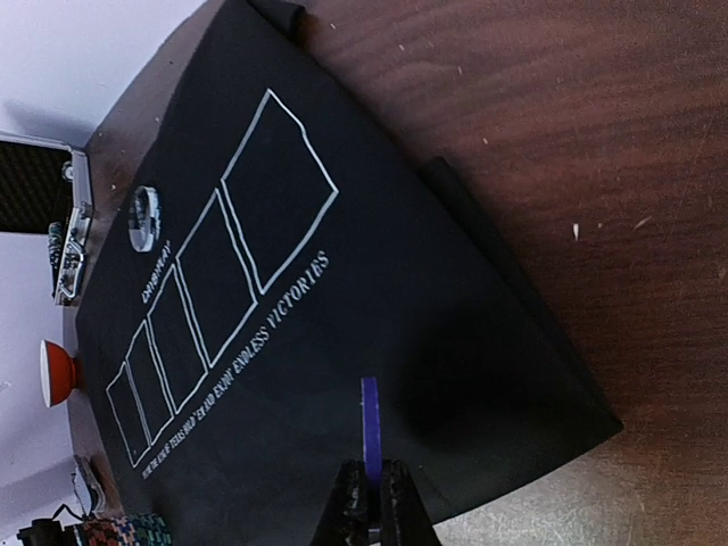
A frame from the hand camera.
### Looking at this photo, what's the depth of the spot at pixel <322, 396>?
16.8 centimetres, roughly.

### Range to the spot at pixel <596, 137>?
11.4 centimetres from the camera.

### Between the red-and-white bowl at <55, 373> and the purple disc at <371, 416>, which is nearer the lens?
Looks like the purple disc.

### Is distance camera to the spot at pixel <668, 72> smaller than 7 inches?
yes

